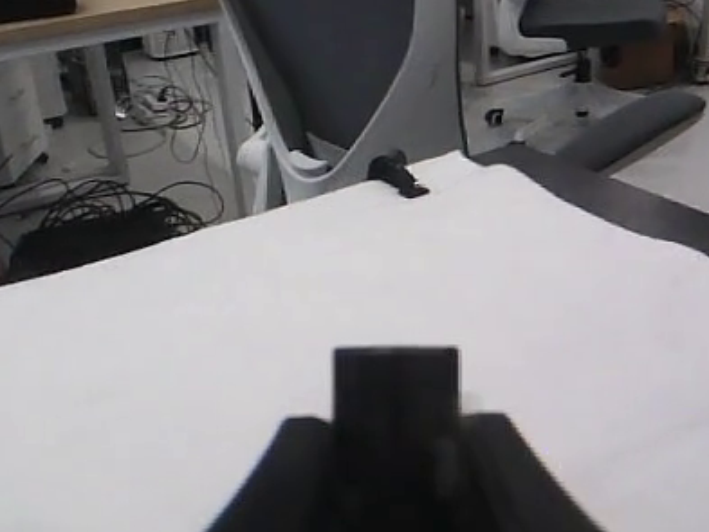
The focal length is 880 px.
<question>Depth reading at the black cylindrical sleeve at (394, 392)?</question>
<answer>Looks like 11.3cm.</answer>
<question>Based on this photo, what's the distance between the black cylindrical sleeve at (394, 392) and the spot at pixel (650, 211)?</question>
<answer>Best guess: 61.5cm.</answer>
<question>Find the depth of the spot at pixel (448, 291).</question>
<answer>Its depth is about 59.9cm.</answer>
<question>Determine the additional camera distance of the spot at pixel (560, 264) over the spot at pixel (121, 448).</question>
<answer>It's 13.4cm farther away.</answer>
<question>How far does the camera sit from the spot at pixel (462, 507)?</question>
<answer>Looks like 11.0cm.</answer>
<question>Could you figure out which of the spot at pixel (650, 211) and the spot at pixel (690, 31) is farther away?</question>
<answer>The spot at pixel (690, 31) is the farther one.</answer>
